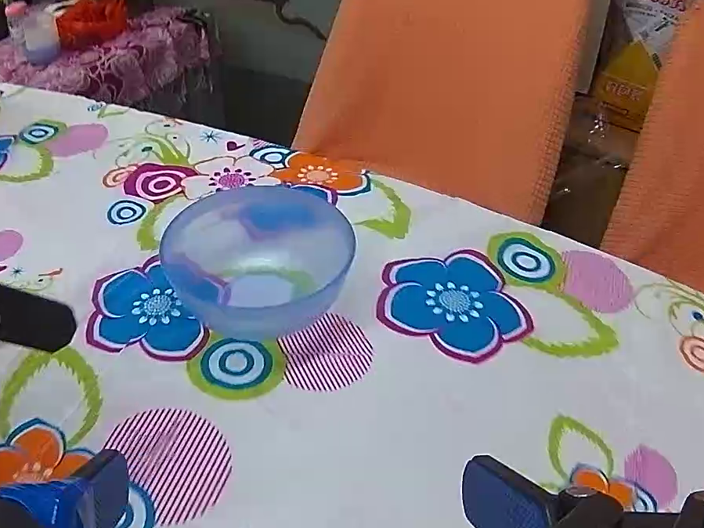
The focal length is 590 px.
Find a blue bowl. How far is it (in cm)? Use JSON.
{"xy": [255, 262], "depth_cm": 35.2}
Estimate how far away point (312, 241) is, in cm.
33.7
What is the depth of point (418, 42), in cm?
73.0
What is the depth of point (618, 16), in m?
0.845
